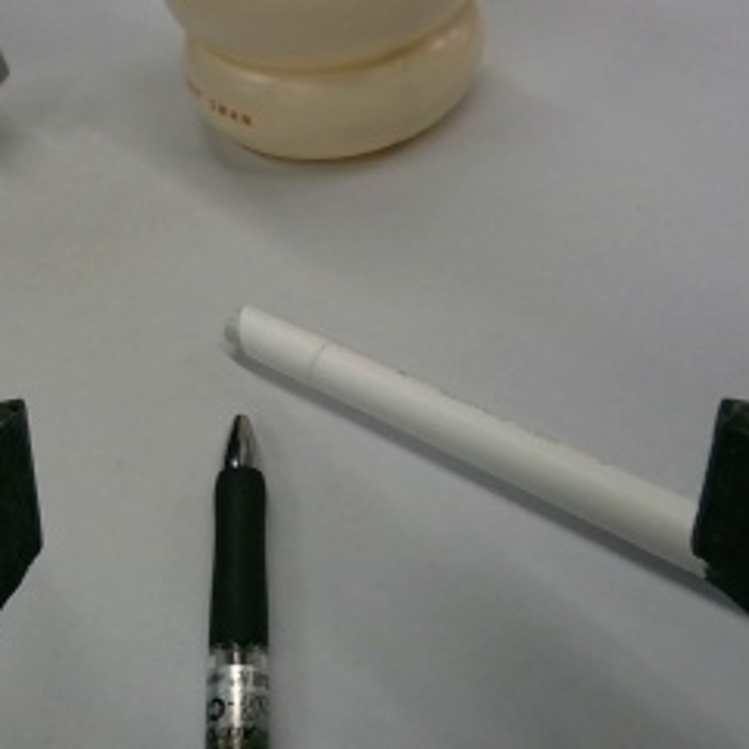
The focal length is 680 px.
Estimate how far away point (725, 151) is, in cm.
20.5
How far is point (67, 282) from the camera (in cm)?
20.7
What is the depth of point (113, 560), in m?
0.15
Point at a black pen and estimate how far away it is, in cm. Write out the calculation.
Position in the image: (241, 541)
Opposite edges: (213, 582), (266, 582)
Size in pixels = 266 - 213 = 53 px
Real size ≈ 1.1 cm
Distance from the camera = focal length × real size / size in pixels = 680 × 1.1 / 53 = 14.1 cm
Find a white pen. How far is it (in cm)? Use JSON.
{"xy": [454, 429], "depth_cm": 15.1}
